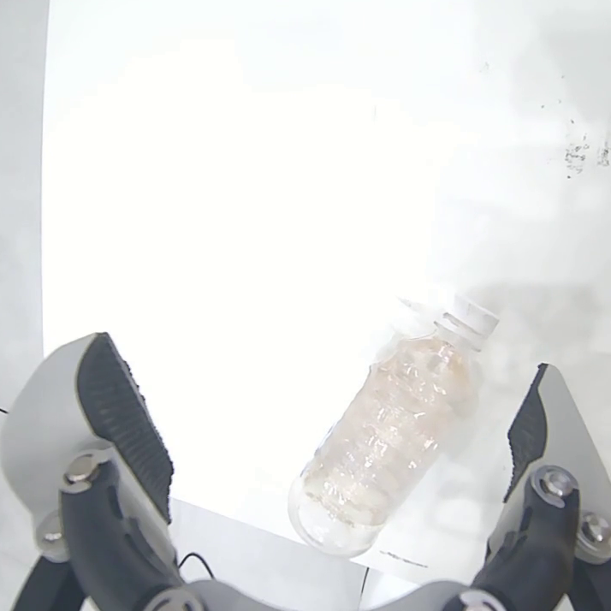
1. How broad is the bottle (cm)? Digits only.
6.9
